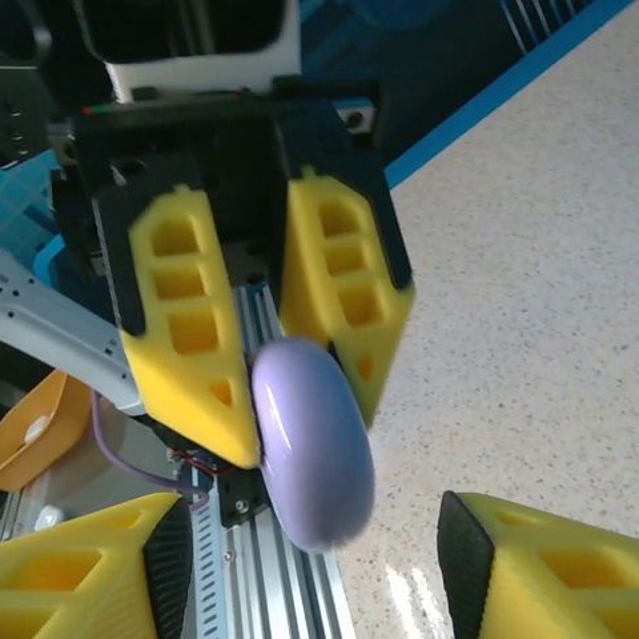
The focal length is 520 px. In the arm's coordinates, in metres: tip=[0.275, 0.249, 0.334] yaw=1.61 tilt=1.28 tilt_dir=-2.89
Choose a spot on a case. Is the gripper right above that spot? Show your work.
Case: at (312, 446)
Where the gripper would land: (350, 538)
Offset right in the image ≈ 0.002 m
Offset up in the image ≈ 0.013 m
Image right, in the arm's axes = (cos(yaw), sin(yaw)) = (cos(1.61), sin(1.61)) = (-0.039, 0.999)
Image up, in the arm's axes = (-sin(yaw), cos(yaw)) = (-0.999, -0.039)
Move = offset right × image right + offset up × image up = 0.002 × (-0.039, 0.999) + 0.013 × (-0.999, -0.039) = (-0.013, 0.001) m
Target = tip + move = (0.275, 0.249) + (-0.013, 0.001) = (0.262, 0.250) m
Distance to move = √((-0.013)² + 0.001²) = 0.013 m
Lined up (within 0.02 m)? 0.013 < 0.02, so yes
